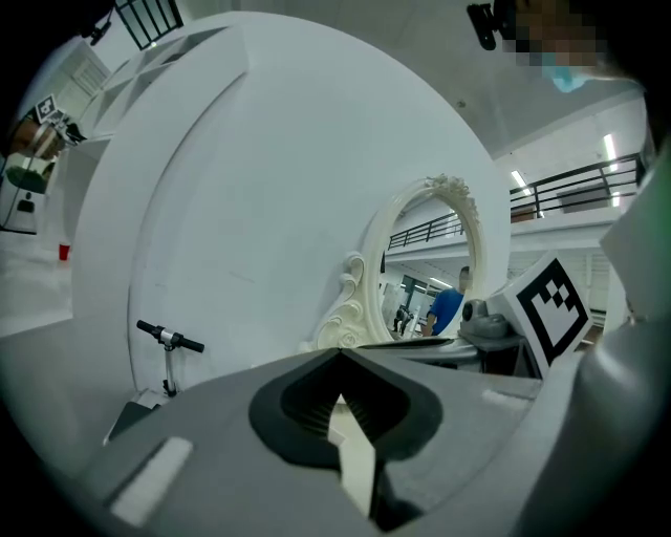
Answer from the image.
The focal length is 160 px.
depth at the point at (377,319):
43.0 cm
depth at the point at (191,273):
38.0 cm
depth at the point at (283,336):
43.7 cm
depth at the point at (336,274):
46.9 cm
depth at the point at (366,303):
42.5 cm
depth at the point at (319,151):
45.4 cm
